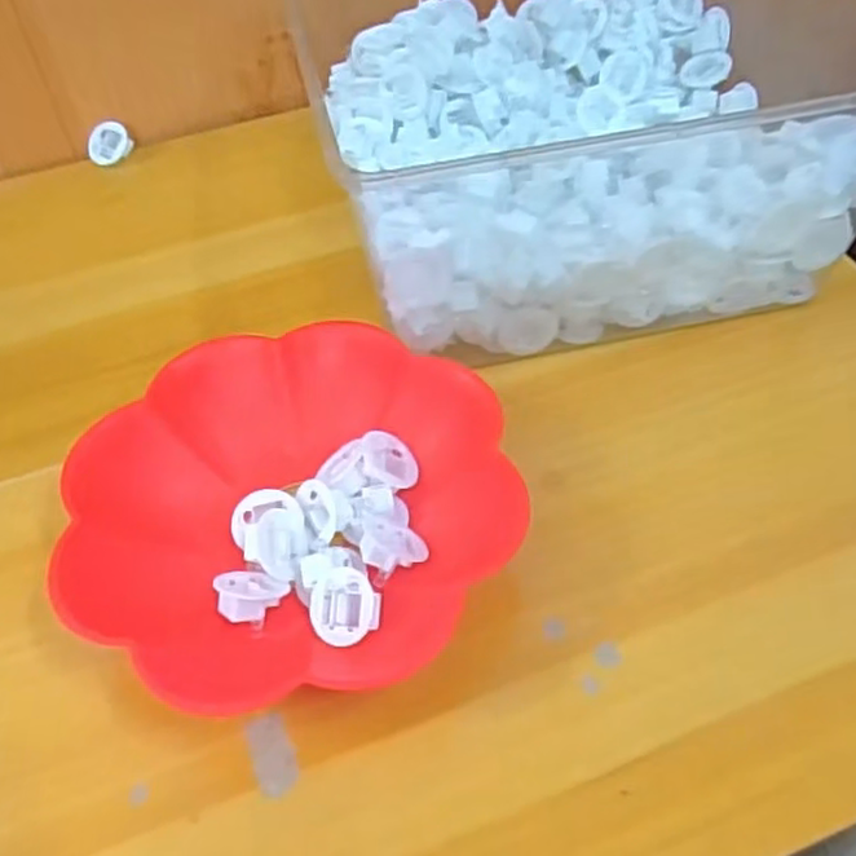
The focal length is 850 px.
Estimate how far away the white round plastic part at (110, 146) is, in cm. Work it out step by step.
Endpoints: (87, 144), (134, 144)
True size ~ 3.6 cm
Apparent size = 134 - 87 = 47 px
Distance = focal length * true size / apparent size = 850 * 3.6 / 47 = 65.1 cm
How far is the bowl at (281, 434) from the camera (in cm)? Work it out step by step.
Endpoints: (63, 503), (530, 503)
True size ~ 21.8 cm
Apparent size = 530 - 63 = 467 px
Distance = focal length * true size / apparent size = 850 * 21.8 / 467 = 39.7 cm
